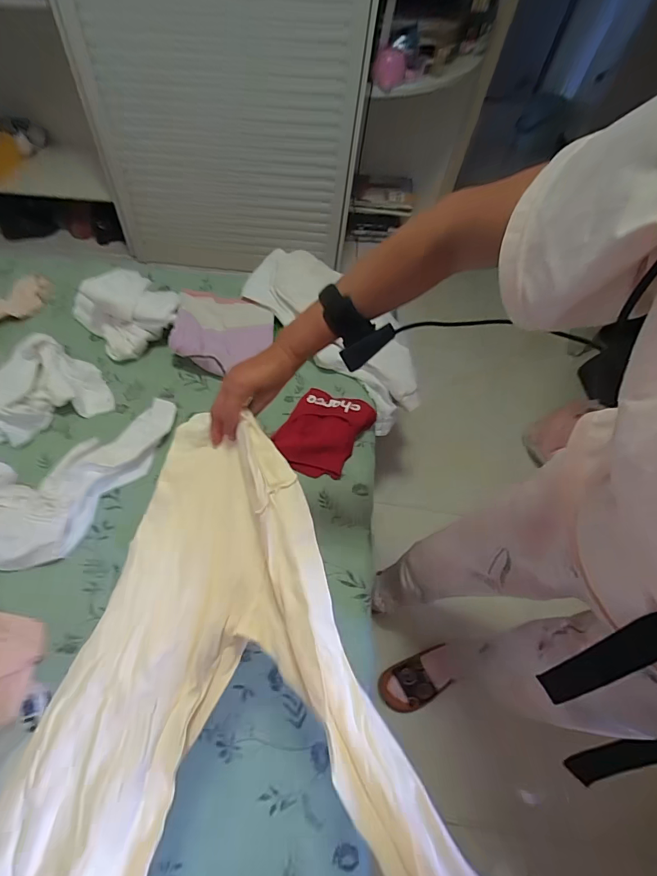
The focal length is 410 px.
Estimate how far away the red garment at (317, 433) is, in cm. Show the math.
Edges: (357, 399), (307, 477)
Real size ≈ 21.7 cm
Size in pixels = sqrt((357 - 307)^2 + (477 - 399)^2) = 93 px
Depth = focal length * real size / size in pixels = 410 * 21.7 / 93 = 95.7 cm
